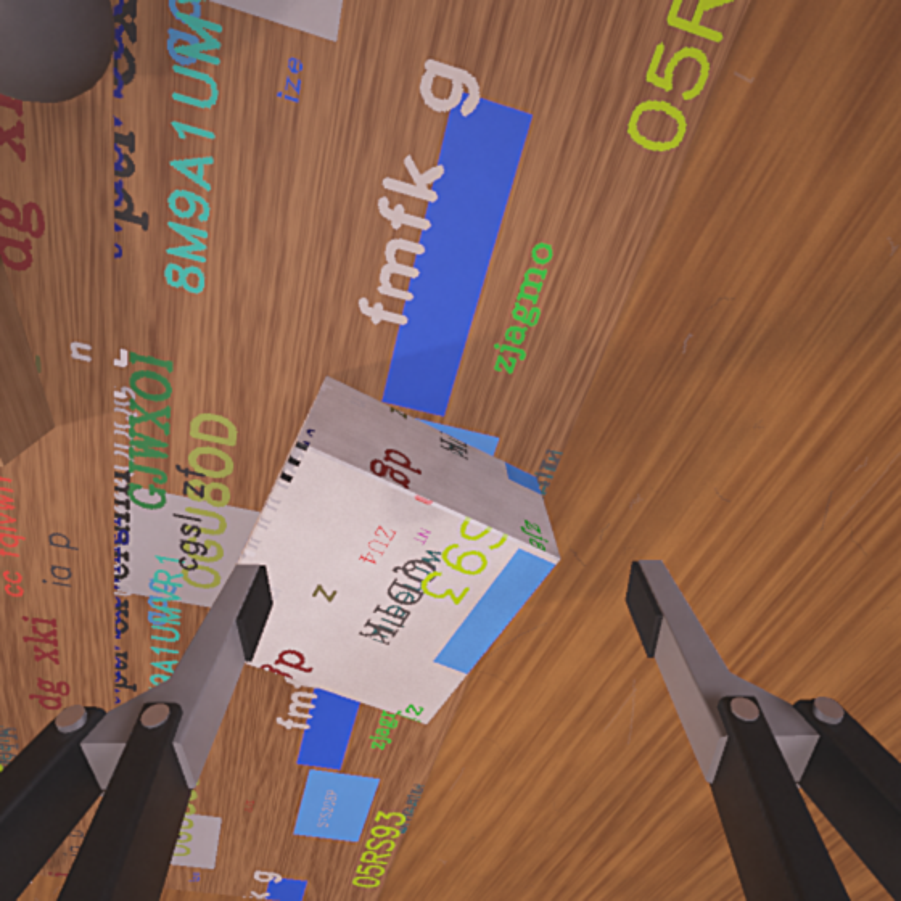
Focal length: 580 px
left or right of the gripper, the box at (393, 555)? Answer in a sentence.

Measured against the claw, the box at (393, 555) lies left.

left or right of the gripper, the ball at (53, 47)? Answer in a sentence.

Measured against the claw, the ball at (53, 47) lies left.

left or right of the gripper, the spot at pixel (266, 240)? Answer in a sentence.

Measured against the claw, the spot at pixel (266, 240) lies left.

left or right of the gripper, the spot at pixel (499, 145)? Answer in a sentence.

Measured against the claw, the spot at pixel (499, 145) lies right.

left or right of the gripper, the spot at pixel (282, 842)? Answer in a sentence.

Measured against the claw, the spot at pixel (282, 842) lies left.

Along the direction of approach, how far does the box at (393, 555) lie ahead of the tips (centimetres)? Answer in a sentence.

Depth-wise, along the approach, the box at (393, 555) lies in front of the fingers by 2.3 cm.

